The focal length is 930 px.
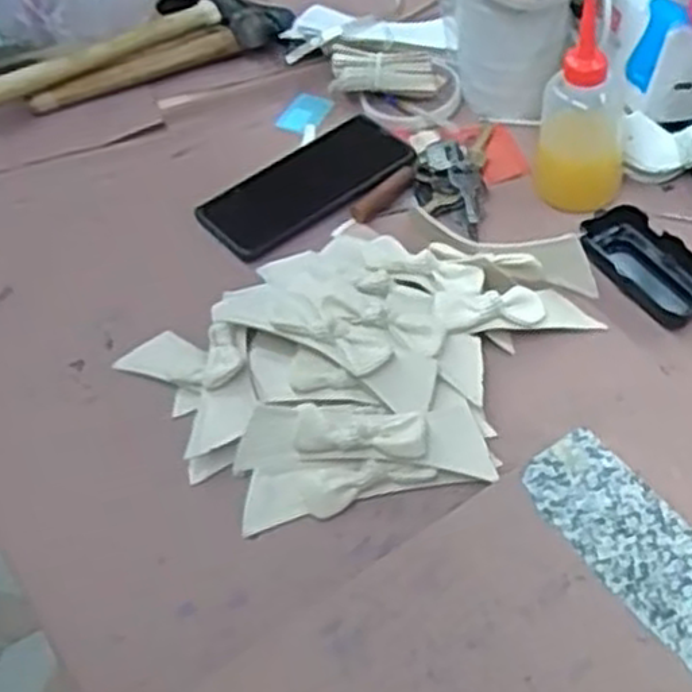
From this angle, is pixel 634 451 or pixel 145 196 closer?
pixel 634 451

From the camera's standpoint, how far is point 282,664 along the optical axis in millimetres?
466

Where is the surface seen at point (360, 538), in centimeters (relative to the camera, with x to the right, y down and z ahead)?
(1.0, 11.2, 53.6)

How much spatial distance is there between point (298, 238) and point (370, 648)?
0.328 meters

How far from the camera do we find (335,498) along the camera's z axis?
54.4 centimetres

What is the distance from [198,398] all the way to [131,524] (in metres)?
0.087

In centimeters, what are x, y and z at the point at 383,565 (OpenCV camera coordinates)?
(2.1, 11.8, 49.5)

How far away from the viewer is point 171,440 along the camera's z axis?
0.603 meters

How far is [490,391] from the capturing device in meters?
0.589

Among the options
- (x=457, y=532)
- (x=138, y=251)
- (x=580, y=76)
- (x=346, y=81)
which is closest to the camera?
(x=457, y=532)

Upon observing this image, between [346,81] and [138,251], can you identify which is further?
[346,81]

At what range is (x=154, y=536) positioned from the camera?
0.559 meters

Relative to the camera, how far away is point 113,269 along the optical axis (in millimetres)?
704

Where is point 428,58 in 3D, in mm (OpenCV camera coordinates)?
(73, -246, 800)

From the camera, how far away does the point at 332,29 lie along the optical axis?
0.800 meters

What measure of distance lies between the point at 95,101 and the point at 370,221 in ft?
0.937

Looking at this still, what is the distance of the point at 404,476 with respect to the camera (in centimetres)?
54.2

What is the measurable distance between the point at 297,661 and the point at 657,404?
0.890ft

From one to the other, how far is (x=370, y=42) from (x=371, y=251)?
26.5 cm

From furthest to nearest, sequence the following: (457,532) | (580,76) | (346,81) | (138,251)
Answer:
(346,81), (138,251), (580,76), (457,532)

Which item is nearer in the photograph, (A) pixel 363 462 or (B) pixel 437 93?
(A) pixel 363 462

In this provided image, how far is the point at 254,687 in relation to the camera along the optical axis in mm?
458

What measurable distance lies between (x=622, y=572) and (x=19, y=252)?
19.48 inches
